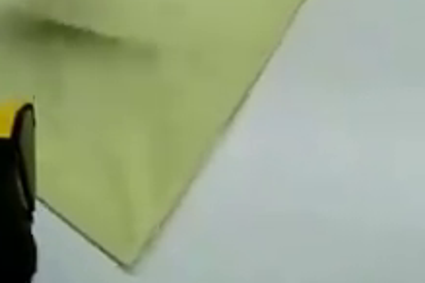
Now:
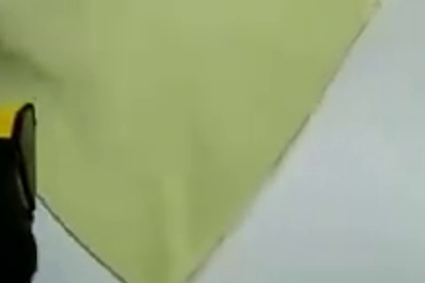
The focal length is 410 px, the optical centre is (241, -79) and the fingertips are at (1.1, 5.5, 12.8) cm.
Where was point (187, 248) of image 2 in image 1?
[151, 206]
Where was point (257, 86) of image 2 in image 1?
[207, 58]
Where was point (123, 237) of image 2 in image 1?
[92, 202]
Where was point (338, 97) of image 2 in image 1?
[282, 62]
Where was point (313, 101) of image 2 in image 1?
[258, 67]
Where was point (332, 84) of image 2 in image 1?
[276, 53]
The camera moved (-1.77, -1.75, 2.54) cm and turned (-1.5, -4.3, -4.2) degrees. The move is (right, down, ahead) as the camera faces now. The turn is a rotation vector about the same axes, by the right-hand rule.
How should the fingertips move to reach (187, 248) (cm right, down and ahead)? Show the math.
Same point in image 1: (151, 206)
Lens distortion: too large to triangulate
Depth by eye ≈ 13.9 cm
Right of the camera ≈ -2.4 cm
Down from the camera ≈ 14.7 cm
Offset = (right, down, depth) - fingertips = (-2.4, 14.7, 13.9) - (1.1, 5.5, 12.8) = (-3.5, 9.2, 1.1) cm
Between the fingers? no
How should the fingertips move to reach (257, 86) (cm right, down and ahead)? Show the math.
Same point in image 1: (207, 58)
Lens distortion: too large to triangulate
Depth by eye ≈ 21.9 cm
Right of the camera ≈ 0.9 cm
Down from the camera ≈ 9.4 cm
Offset = (right, down, depth) - fingertips = (0.9, 9.4, 21.9) - (1.1, 5.5, 12.8) = (-0.2, 3.9, 9.1) cm
Between the fingers? no
